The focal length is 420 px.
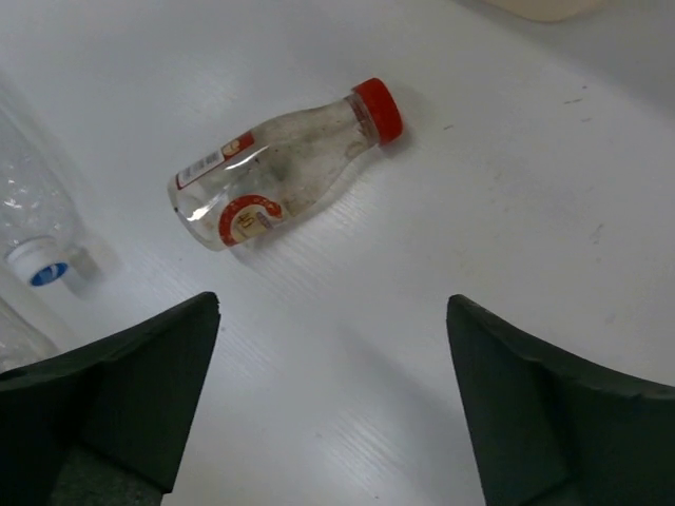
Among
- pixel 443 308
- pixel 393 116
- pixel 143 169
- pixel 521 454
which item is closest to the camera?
pixel 521 454

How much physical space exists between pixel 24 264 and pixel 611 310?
0.387 m

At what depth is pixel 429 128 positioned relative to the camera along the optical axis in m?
0.280

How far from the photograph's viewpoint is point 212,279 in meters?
0.300

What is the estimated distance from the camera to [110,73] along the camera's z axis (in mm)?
317

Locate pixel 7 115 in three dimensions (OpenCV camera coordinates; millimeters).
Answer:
(-273, -108, 330)

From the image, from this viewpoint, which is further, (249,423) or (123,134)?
(123,134)

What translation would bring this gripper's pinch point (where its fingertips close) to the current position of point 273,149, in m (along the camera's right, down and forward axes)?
(-0.037, -0.079, 0.096)

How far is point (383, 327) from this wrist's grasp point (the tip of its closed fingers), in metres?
0.139

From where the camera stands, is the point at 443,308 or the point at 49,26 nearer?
the point at 443,308

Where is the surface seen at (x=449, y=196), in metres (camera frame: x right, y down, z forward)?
(0.069, -0.036, 0.276)

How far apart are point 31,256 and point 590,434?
0.333m

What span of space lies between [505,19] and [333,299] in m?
0.221

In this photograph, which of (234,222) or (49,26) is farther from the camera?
(49,26)

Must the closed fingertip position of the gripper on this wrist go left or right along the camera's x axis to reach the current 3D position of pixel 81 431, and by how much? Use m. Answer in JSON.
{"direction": "left", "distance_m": 0.042}

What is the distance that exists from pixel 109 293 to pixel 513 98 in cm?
32.2

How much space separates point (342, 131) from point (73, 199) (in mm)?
222

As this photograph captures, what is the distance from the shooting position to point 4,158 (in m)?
0.329

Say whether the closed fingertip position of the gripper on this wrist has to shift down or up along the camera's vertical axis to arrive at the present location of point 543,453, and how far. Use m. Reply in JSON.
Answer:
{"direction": "down", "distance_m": 0.019}

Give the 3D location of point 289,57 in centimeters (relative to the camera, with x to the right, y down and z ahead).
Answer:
(-4.1, -13.9, 29.6)

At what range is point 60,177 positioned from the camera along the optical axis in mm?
321

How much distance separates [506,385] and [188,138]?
28.6 centimetres

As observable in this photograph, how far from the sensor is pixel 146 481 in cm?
9.7

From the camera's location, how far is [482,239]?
0.272 meters

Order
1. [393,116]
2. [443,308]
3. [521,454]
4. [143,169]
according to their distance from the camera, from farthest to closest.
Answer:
[143,169] > [443,308] > [393,116] > [521,454]

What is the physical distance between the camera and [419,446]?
0.274 meters

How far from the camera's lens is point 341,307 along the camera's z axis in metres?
0.285
